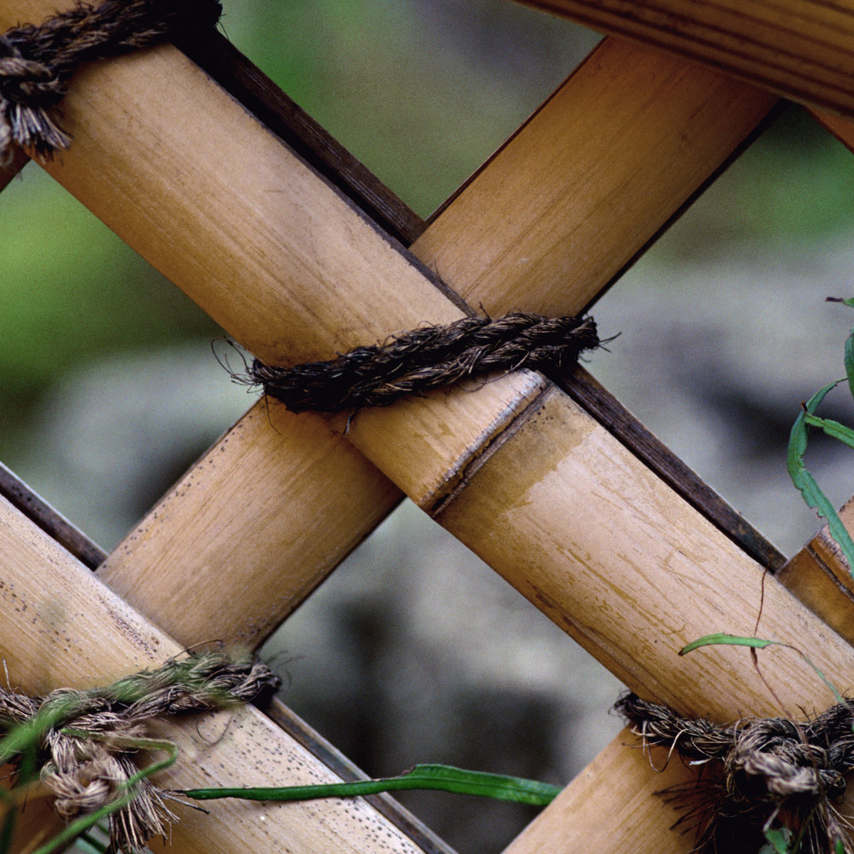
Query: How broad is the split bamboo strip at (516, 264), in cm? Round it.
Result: 4 centimeters
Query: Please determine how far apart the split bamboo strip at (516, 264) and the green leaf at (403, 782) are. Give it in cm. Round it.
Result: 11 centimeters
